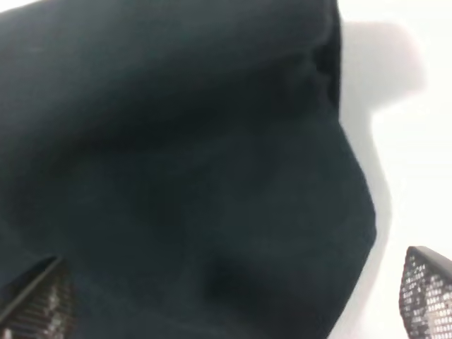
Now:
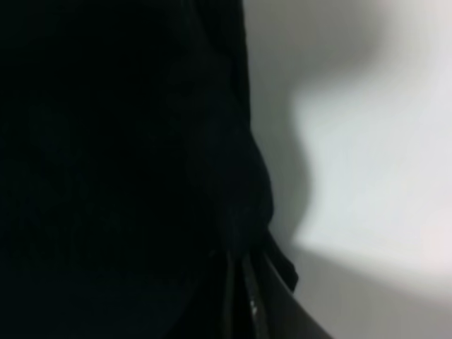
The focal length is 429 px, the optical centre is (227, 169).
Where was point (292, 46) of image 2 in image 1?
[368, 73]
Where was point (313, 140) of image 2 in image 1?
[382, 140]
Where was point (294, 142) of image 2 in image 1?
[368, 142]
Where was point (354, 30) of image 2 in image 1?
[413, 62]
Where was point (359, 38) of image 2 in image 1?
[417, 68]
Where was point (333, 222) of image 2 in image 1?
[396, 201]
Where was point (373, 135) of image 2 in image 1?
[427, 137]
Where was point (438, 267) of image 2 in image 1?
out of view
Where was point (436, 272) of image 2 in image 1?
out of view
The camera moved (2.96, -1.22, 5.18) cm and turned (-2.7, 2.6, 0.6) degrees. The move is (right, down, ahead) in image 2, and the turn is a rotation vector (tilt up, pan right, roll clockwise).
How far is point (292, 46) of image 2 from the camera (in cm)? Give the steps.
In image 1: (368, 73)
Lens distortion: small
Without the rotation = (368, 73) rotated by (2.7, -2.6, -0.6) degrees = (347, 52)
Parallax in x = 347 - 292 = 55 px
Pixels from centre = 347 - 227 = 120 px
Depth = (focal length × move right - pixels from centre × move ahead) / parallax = (429 × 2.96 - 120 × 5.18) / 55 = (1269.84 - 621.6) / 55 = 648.24 / 55 = 11.8 cm
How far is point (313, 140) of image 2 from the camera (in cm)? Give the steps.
In image 1: (382, 140)
Lens distortion: small
Without the rotation = (382, 140) rotated by (2.7, -2.6, -0.6) degrees = (361, 119)
Parallax in x = 361 - 313 = 48 px
Pixels from centre = 361 - 227 = 134 px
Depth = (focal length × move right - pixels from centre × move ahead) / parallax = (429 × 2.96 - 134 × 5.18) / 48 = (1269.84 - 694.12) / 48 = 575.72 / 48 = 12.0 cm
